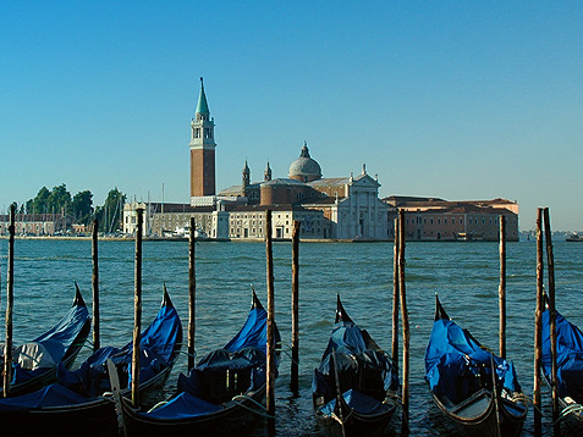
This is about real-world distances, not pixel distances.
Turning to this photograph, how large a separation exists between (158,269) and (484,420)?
33.1 m

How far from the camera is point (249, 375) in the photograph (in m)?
8.28

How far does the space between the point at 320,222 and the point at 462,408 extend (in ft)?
231

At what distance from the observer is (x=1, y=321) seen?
14.1m

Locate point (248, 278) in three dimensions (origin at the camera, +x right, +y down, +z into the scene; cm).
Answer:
(-146, 203, 3076)

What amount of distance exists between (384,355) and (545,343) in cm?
293

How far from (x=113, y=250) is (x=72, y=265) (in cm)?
2416

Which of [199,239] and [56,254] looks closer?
[56,254]

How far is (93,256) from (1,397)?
308 centimetres

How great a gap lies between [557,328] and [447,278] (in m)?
22.7

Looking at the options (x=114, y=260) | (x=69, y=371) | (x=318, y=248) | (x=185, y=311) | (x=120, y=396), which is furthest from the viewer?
(x=318, y=248)

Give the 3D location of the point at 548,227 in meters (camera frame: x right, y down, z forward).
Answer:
(2.27, 0.08, 8.32)

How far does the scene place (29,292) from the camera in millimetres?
24501

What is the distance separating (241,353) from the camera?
8703 mm

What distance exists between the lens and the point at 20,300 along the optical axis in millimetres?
21736

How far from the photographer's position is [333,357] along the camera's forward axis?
7.78 meters

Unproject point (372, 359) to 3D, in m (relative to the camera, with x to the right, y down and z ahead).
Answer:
(0.72, 1.27, 8.40)

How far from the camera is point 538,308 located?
7.74 metres

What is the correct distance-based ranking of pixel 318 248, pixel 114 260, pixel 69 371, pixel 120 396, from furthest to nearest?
pixel 318 248
pixel 114 260
pixel 69 371
pixel 120 396

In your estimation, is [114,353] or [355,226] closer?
[114,353]

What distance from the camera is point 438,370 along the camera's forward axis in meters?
8.37

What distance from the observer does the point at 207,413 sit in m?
6.90

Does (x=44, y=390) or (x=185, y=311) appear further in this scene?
(x=185, y=311)
